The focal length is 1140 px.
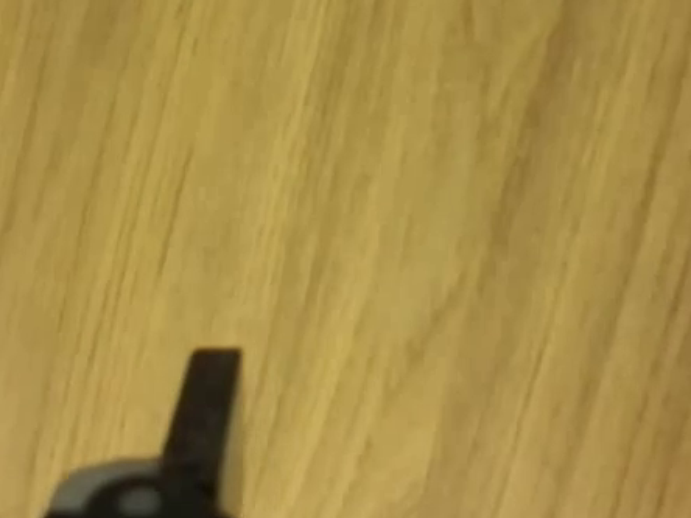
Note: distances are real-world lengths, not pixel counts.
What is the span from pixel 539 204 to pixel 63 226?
0.151 meters

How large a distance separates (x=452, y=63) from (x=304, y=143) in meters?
0.044

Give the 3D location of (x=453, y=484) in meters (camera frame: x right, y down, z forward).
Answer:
(0.023, 0.049, 0.247)

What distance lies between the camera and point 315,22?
0.284 metres

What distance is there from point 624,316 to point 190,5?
0.494ft

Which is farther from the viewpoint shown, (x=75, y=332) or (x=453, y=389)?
(x=75, y=332)

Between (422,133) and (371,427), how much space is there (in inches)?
2.69

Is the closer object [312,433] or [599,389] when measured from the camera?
[599,389]

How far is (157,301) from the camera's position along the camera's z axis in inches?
11.98

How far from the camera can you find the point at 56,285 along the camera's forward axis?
12.94 inches

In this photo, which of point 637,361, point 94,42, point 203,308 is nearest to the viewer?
point 637,361

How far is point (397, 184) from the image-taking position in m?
0.264

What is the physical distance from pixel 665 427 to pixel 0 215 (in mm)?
213

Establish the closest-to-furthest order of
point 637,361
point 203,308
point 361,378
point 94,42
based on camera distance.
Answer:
point 637,361
point 361,378
point 203,308
point 94,42

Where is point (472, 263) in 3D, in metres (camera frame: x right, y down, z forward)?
(0.028, 0.001, 0.250)

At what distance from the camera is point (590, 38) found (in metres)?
0.240

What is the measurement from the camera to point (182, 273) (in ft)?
0.985

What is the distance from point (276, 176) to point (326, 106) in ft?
0.072

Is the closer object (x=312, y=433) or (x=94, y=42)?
(x=312, y=433)

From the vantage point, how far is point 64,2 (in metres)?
0.341

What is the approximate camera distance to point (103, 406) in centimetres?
31.2

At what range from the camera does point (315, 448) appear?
0.882ft

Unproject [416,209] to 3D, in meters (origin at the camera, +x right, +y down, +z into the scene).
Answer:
(0.016, -0.011, 0.261)
